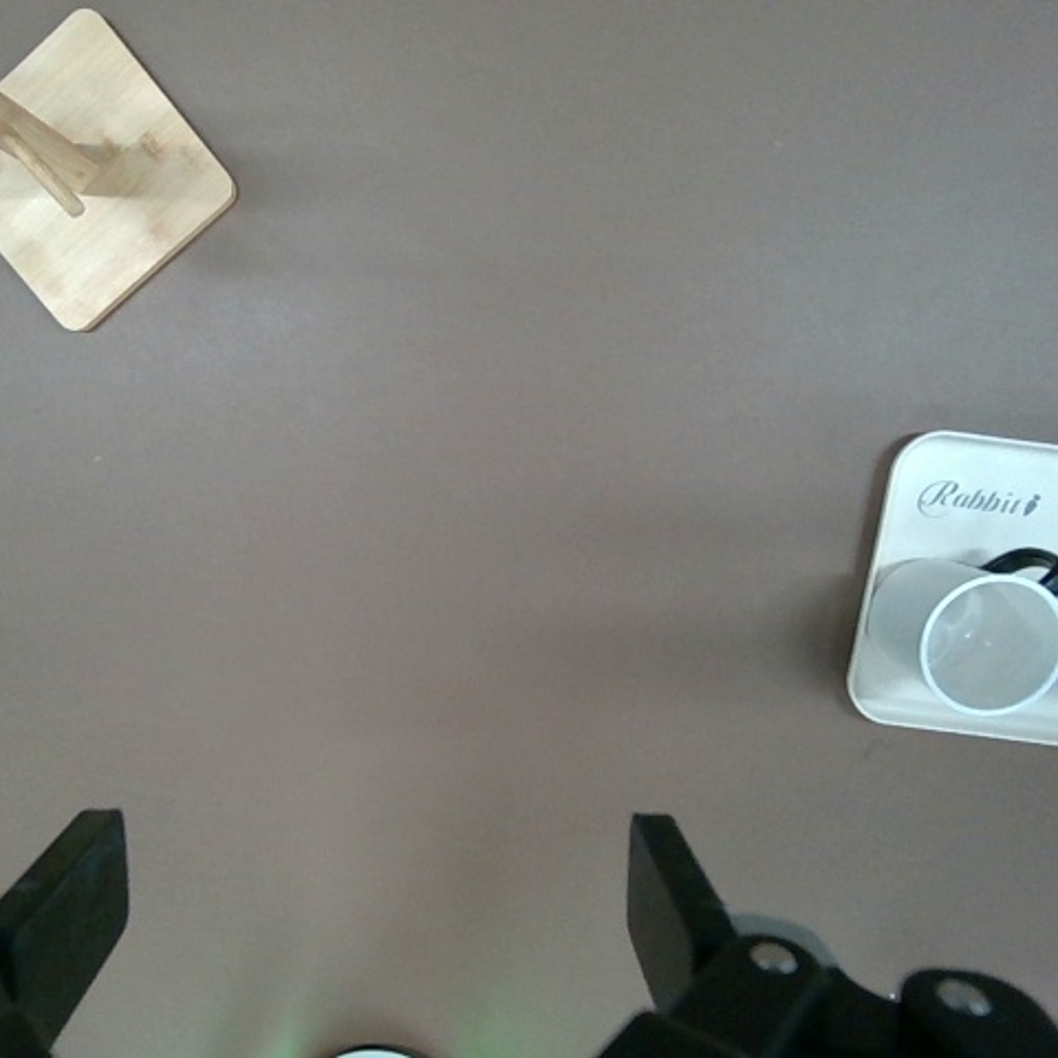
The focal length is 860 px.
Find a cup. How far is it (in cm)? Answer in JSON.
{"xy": [979, 629], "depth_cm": 63.0}
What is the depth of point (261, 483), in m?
0.633
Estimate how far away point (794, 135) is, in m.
0.587
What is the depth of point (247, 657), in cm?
65.4
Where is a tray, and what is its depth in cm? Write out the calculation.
Pixel: (968, 497)
Endpoints: (985, 734), (1022, 441)
Size in the image = √((1022 − 985)² + (734 − 441)²) = 295 px
Real size ≈ 22.2 cm
Depth = focal length × real size ÷ size in the image = 860 × 22.2 ÷ 295 = 64.7 cm
